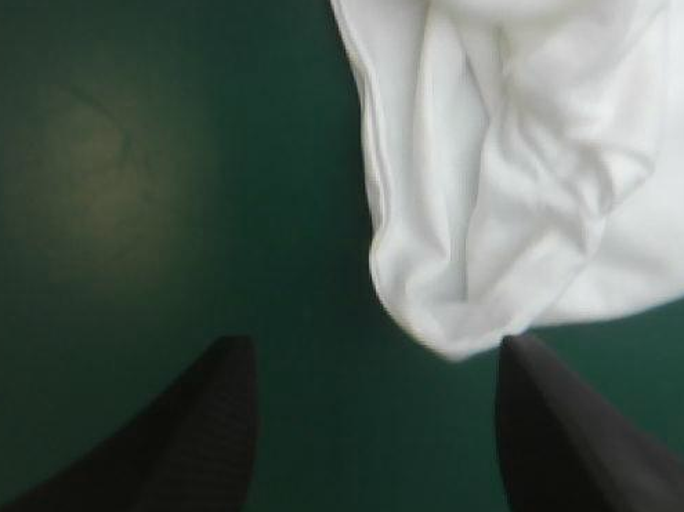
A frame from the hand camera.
Q: Work out how far pixel (516, 199) is from the camera's viewpoint. Answer in a sentence.
A: It's roughly 193mm from the lens.
Q: Is distance camera to pixel (236, 162) smaller than 90mm?
A: No.
Q: In this picture, how far from the camera is pixel (140, 290)? Tell me briefly.
A: Depth: 223mm.
Q: does pixel (513, 478) exceed 300mm in distance from the camera
A: No.
Q: What's the camera's distance to pixel (272, 86)? Tell me briefly.
A: Roughly 202mm.
Q: Are the camera and pixel (528, 69) separated by more than 100mm?
A: Yes.
